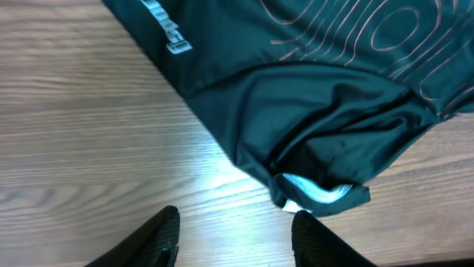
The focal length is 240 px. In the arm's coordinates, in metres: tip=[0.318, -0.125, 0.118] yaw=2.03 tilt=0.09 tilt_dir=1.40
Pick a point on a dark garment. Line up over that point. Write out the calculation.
Dark garment: at (316, 81)
Going straight down, the gripper lands at: (225, 102)
Error right in the picture ≈ 0.076 m
Error up in the picture ≈ 0.017 m
Picture right, in the arm's axes = (cos(yaw), sin(yaw)) = (cos(2.03), sin(2.03)) = (-0.443, 0.896)
Picture up, in the arm's axes = (-sin(yaw), cos(yaw)) = (-0.896, -0.443)
Move = error right × picture right + error up × picture up = 0.076 × (-0.443, 0.896) + 0.017 × (-0.896, -0.443) = (-0.049, 0.061) m
Goal = tip + move = (0.318, -0.125) + (-0.049, 0.061) = (0.269, -0.064) m
Distance to move = √((-0.049)² + 0.061²) = 0.078 m
Lined up to begin with (within 0.02 m)? 0.078 ≥ 0.02, so no
